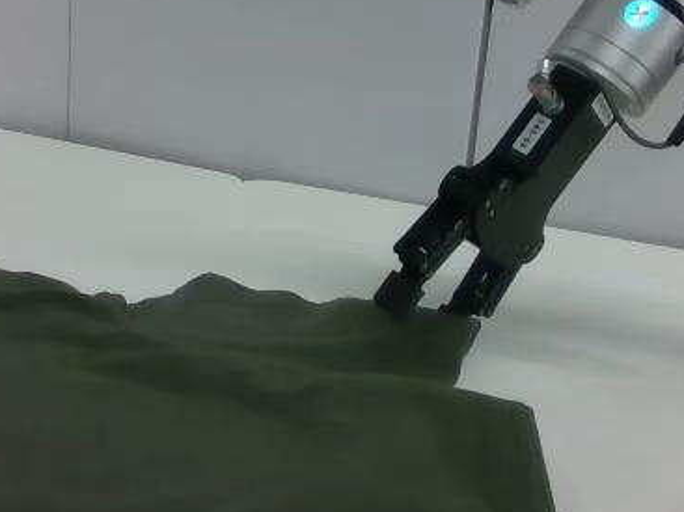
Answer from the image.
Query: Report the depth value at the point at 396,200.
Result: 91.6 cm
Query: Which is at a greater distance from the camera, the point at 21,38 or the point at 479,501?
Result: the point at 21,38
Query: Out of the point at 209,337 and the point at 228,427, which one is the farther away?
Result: the point at 209,337
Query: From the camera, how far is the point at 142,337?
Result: 54.8 cm
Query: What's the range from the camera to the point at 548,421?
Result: 54.5 cm
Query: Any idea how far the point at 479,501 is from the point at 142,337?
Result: 18.4 cm
